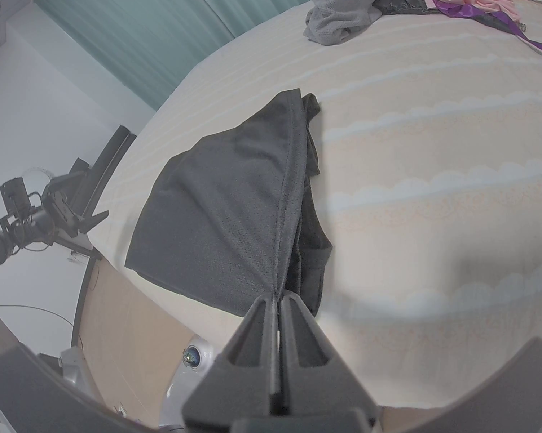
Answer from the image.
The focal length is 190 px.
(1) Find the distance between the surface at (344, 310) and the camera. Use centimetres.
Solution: approximately 10.7 cm
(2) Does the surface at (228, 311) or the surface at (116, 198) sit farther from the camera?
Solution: the surface at (116, 198)
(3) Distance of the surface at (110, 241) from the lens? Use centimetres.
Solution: approximately 40.2 cm
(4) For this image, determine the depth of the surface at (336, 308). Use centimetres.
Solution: approximately 11.0 cm
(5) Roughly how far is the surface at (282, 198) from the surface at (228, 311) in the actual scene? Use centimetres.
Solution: approximately 9.8 cm
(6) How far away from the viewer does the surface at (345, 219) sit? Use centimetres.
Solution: approximately 13.1 cm
